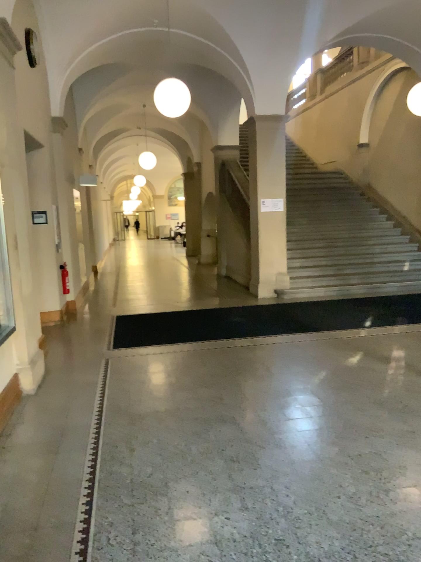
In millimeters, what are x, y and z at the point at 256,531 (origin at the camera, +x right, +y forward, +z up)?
(234, 2338, -1278)

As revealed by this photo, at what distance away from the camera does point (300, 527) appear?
92.8 inches

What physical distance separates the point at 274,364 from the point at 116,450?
2204mm

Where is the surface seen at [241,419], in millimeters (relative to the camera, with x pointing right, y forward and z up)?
(244, 3613, -1113)

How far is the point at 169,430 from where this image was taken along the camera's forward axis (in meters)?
3.46

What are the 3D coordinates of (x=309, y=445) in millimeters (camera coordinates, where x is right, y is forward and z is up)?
(671, 3158, -1150)

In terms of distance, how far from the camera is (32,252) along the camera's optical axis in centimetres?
475

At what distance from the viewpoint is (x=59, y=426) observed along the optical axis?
11.8 feet

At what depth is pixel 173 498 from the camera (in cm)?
262

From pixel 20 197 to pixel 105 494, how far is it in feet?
9.00

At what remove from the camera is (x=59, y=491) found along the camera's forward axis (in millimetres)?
2729

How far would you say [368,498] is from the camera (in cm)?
257

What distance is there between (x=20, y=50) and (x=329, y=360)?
4310 millimetres

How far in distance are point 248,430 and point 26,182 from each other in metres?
3.06

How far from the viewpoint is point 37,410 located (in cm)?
389

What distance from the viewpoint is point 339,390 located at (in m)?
4.09

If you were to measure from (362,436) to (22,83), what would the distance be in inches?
166
